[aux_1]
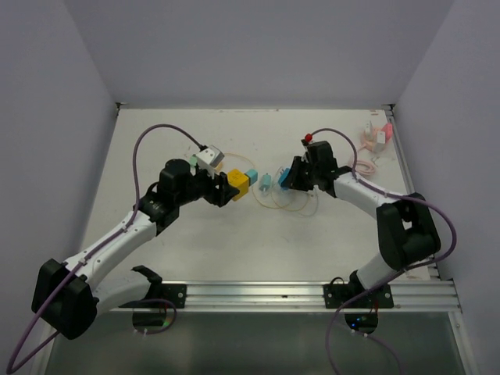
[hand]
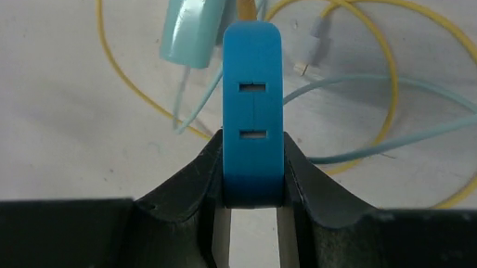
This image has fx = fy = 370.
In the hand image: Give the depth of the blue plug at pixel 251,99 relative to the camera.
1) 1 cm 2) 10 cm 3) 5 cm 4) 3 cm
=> 2) 10 cm
